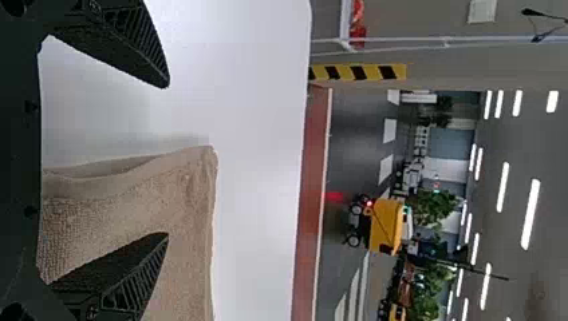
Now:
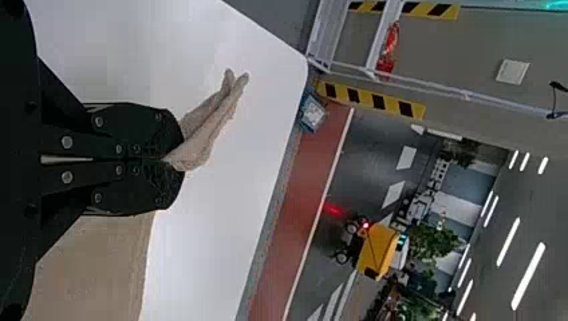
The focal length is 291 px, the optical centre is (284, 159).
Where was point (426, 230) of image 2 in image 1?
[424, 196]
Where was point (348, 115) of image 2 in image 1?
[328, 99]
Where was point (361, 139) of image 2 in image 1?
[345, 121]
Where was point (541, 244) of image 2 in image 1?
[535, 180]
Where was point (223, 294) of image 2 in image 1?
[277, 283]
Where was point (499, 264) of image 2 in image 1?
[499, 210]
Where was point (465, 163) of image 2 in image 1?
[444, 123]
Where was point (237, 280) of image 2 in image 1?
[288, 264]
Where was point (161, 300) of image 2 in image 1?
[219, 299]
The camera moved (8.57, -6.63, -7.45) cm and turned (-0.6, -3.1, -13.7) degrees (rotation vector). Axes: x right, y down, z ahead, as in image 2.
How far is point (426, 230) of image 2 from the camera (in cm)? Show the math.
In image 1: (424, 196)
Lens distortion: small
Corrected for the turn = (424, 196) rotated by (0.6, 3.1, 13.7) degrees = (431, 229)
Disparity in x = 431 - 426 = 5 px, too small to triangulate
Depth by eye: about 847.1 cm
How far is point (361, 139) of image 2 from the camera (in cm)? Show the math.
In image 1: (345, 121)
Lens distortion: small
Corrected for the turn = (345, 121) rotated by (0.6, 3.1, 13.7) degrees = (369, 135)
Disparity in x = 369 - 361 = 8 px, too small to triangulate
Depth by eye: about 377.1 cm
